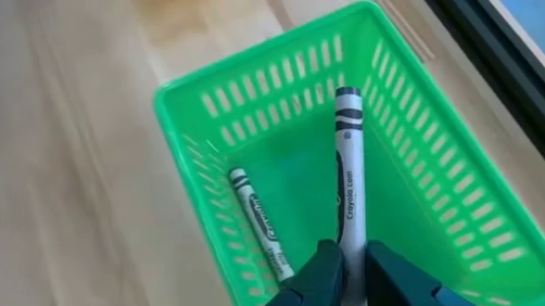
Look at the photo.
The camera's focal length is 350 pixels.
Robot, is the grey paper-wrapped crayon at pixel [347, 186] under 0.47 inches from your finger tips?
nope
